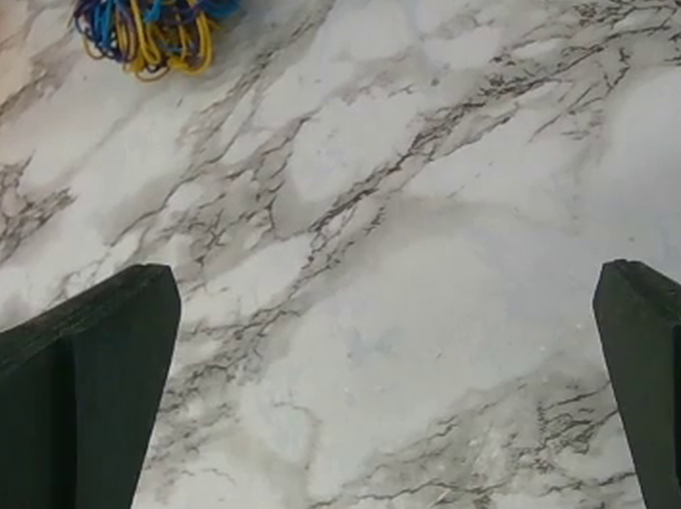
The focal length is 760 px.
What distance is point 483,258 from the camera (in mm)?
261

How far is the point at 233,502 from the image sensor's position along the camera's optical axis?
0.980 ft

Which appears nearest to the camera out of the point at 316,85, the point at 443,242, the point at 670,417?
the point at 670,417

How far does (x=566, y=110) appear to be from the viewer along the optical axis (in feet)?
0.84

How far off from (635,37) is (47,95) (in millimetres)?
341

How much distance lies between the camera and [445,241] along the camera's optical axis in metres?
0.27

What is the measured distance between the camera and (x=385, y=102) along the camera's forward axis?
0.30 m

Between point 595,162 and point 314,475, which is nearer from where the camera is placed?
point 595,162

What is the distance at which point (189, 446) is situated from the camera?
318 mm

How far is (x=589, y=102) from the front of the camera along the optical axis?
0.825 ft

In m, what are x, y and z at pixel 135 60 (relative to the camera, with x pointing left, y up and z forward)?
(0.095, 0.091, 0.355)

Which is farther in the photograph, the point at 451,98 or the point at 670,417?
the point at 451,98

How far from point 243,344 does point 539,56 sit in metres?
0.16

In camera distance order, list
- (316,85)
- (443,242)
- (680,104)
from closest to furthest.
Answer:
(680,104)
(443,242)
(316,85)

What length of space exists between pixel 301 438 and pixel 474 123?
13.3 centimetres

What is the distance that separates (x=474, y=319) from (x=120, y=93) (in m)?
0.25

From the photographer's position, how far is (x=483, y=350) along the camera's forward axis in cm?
25.3

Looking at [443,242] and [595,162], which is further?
[443,242]

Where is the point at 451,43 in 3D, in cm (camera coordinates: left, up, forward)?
(-4.4, 8.4, 29.2)

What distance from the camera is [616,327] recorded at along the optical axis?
0.14 metres

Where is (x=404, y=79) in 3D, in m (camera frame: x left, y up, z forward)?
(-0.026, 0.071, 0.301)

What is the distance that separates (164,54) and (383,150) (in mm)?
126
